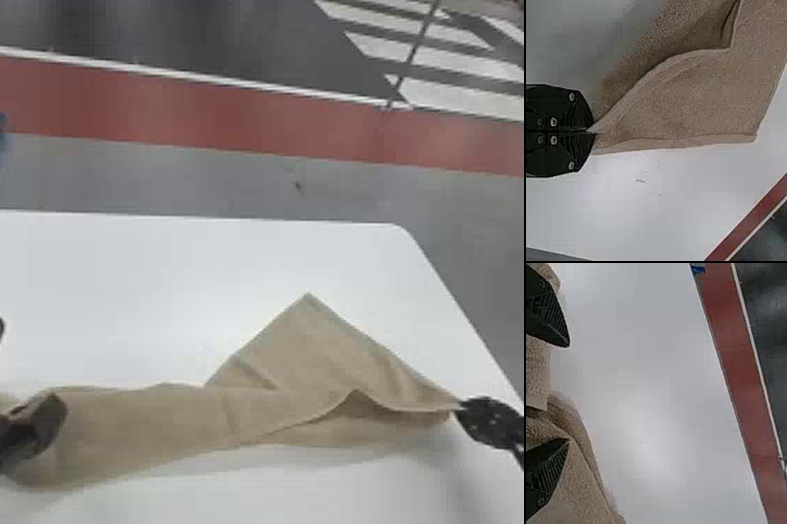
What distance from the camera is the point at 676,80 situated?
0.870 feet

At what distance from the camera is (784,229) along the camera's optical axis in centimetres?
323.4

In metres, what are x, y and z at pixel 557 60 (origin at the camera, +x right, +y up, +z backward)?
(-0.085, 0.060, -0.209)

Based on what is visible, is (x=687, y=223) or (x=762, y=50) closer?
(x=762, y=50)

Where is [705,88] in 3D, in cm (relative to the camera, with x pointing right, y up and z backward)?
(6.0, 5.1, -28.7)

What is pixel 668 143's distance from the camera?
0.298 meters

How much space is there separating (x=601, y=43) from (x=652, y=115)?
0.310 ft

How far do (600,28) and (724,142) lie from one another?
0.758 ft

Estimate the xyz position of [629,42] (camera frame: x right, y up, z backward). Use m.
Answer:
(-0.025, 0.085, -0.227)

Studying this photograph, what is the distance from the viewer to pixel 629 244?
1.216ft

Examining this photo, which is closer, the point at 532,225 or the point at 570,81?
the point at 570,81

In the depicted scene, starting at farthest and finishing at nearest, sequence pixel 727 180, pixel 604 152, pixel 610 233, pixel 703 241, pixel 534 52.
pixel 703 241 → pixel 727 180 → pixel 610 233 → pixel 604 152 → pixel 534 52

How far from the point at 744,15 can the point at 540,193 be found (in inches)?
11.84

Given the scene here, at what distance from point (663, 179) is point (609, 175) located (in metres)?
0.082

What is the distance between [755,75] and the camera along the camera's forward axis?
12.22 inches

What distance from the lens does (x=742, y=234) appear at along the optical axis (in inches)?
102.71

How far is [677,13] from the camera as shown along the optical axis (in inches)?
9.09

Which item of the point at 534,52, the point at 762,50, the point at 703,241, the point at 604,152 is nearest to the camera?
the point at 534,52

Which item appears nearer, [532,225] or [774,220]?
[532,225]

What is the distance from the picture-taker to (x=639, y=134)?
0.272 metres

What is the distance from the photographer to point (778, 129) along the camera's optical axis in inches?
16.21

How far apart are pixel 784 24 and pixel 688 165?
228mm

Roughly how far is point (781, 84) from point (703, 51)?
18.4cm
